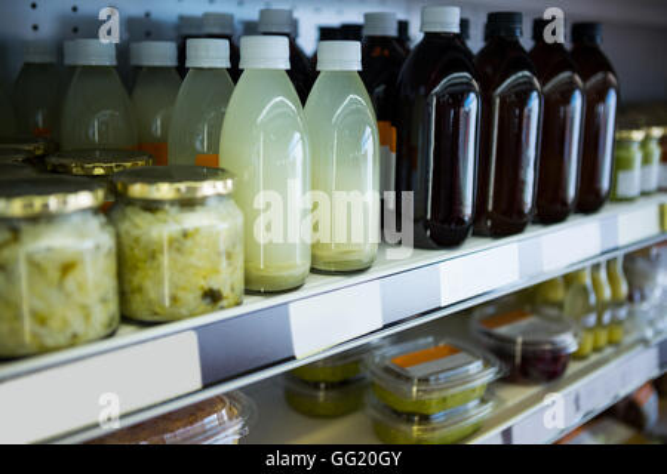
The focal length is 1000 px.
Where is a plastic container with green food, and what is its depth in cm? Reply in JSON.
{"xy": [430, 375], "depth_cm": 97.1}
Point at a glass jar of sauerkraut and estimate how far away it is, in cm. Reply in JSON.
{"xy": [177, 242], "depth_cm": 65.3}
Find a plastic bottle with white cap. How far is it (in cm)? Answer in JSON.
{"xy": [270, 166], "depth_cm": 71.7}
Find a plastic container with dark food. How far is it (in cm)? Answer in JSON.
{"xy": [193, 424], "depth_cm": 79.7}
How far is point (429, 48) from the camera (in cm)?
83.3
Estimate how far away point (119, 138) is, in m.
0.82
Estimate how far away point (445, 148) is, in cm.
83.8
